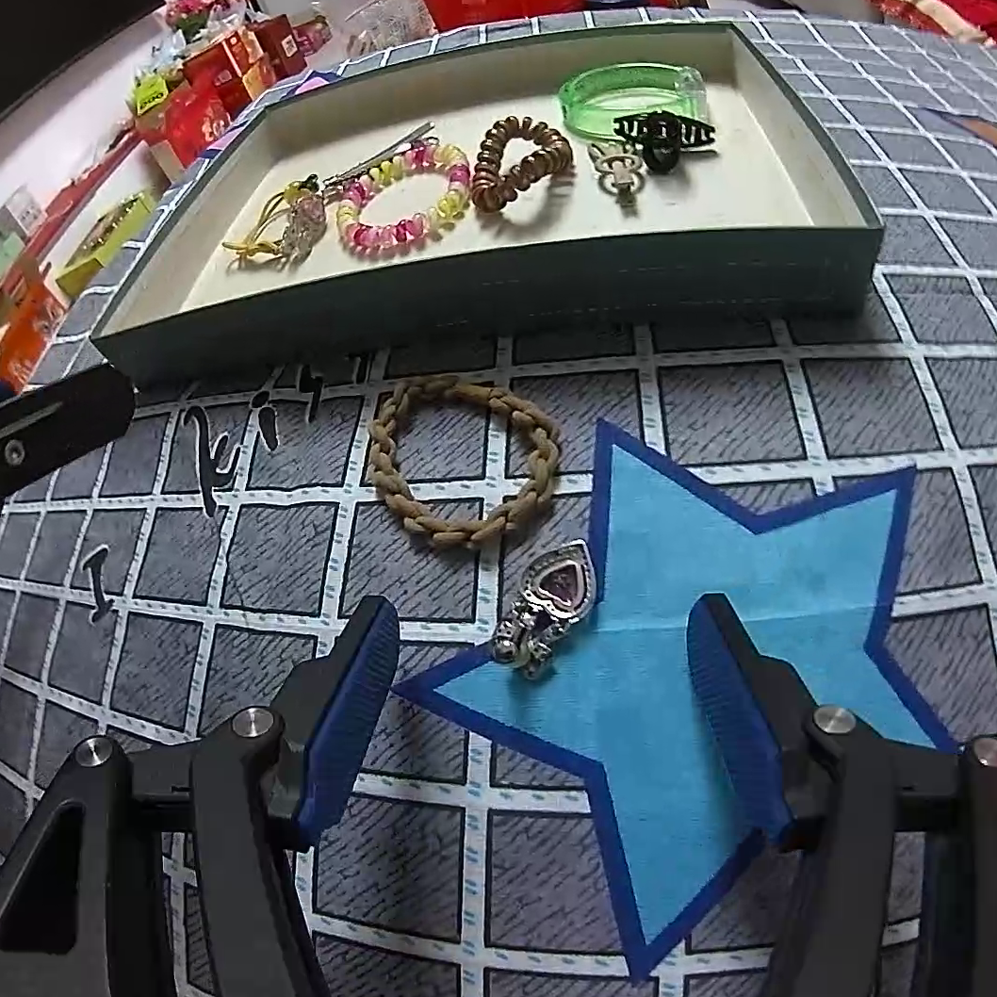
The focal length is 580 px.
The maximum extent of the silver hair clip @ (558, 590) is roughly 1.3 inches.
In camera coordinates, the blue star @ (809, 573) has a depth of 4.9 inches.
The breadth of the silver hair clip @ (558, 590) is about 0.6 inches.
